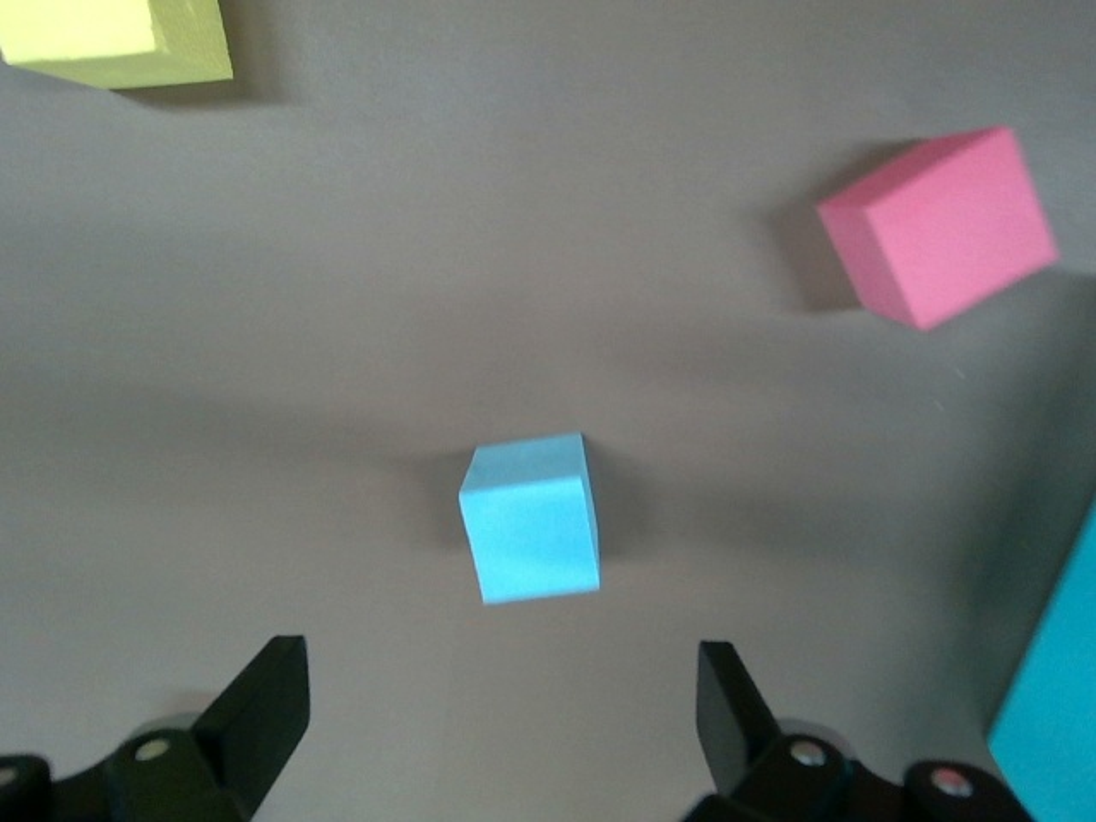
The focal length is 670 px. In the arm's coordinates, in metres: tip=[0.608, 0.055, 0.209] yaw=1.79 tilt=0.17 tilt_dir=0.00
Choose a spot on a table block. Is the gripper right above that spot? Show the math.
Table block: at (934, 232)
Where the gripper would land: (542, 417)
Gap right in the picture ≈ 0.165 m
Gap up in the picture ≈ 0.096 m
Picture right, in the arm's axes = (cos(yaw), sin(yaw)) = (cos(1.79), sin(1.79)) = (-0.217, 0.976)
Picture up, in the arm's axes = (-sin(yaw), cos(yaw)) = (-0.976, -0.217)
Move = gap right · picture right + gap up · picture up = 0.165 · (-0.217, 0.976) + 0.096 · (-0.976, -0.217) = (-0.130, 0.140) m
New position = tip + move = (0.608, 0.055) + (-0.130, 0.140) = (0.478, 0.195) m
Distance to move = √((-0.130)² + 0.140²) = 0.191 m
Lined up (within 0.02 m)? 0.191 ≥ 0.02, so no
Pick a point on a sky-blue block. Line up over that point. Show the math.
Sky-blue block: at (526, 497)
Where the gripper would land: (542, 417)
Gap right in the picture ≈ -0.006 m
Gap up in the picture ≈ -0.020 m
Picture right, in the arm's axes = (cos(yaw), sin(yaw)) = (cos(1.79), sin(1.79)) = (-0.217, 0.976)
Picture up, in the arm's axes = (-sin(yaw), cos(yaw)) = (-0.976, -0.217)
Move = gap right · picture right + gap up · picture up = -0.006 · (-0.217, 0.976) + (-0.020) · (-0.976, -0.217) = (0.021, -0.002) m
New position = tip + move = (0.608, 0.055) + (0.021, -0.002) = (0.629, 0.053) m
Distance to move = √(0.021² + (-0.002)²) = 0.021 m
Lined up already (within 0.02 m)? 0.021 ≥ 0.02, so no
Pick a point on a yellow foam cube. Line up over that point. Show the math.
Yellow foam cube: at (105, 43)
Where the gripper would land: (542, 417)
Gap right in the picture ≈ -0.167 m
Gap up in the picture ≈ 0.172 m
Picture right, in the arm's axes = (cos(yaw), sin(yaw)) = (cos(1.79), sin(1.79)) = (-0.217, 0.976)
Picture up, in the arm's axes = (-sin(yaw), cos(yaw)) = (-0.976, -0.217)
Move = gap right · picture right + gap up · picture up = -0.167 · (-0.217, 0.976) + 0.172 · (-0.976, -0.217) = (-0.132, -0.200) m
New position = tip + move = (0.608, 0.055) + (-0.132, -0.200) = (0.476, -0.145) m
Distance to move = √((-0.132)² + (-0.200)²) = 0.240 m
Lined up already (within 0.02 m)? 0.240 ≥ 0.02, so no
